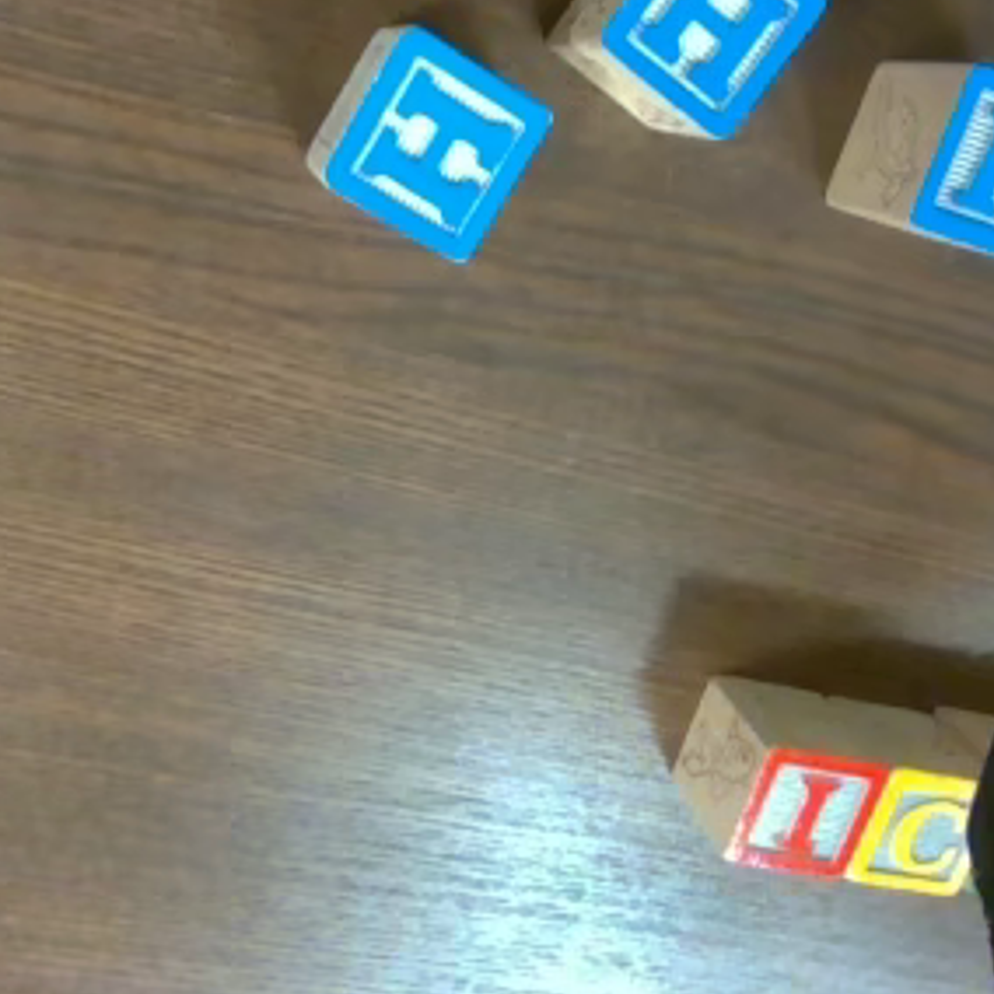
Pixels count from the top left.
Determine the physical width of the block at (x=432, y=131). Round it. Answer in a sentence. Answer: I'd estimate 3 centimetres.
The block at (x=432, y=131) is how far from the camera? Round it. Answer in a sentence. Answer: It's roughly 19 centimetres from the lens.
